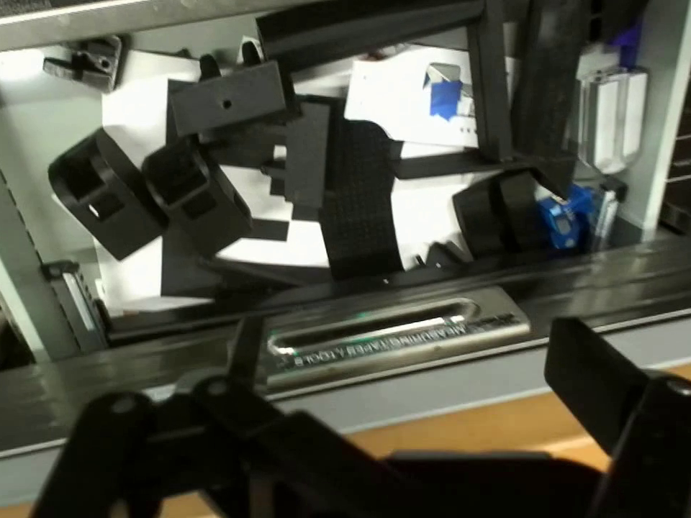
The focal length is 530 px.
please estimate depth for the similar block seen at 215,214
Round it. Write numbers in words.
thirty-eight centimetres
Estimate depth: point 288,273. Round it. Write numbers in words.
forty-seven centimetres
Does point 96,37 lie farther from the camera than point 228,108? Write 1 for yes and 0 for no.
0
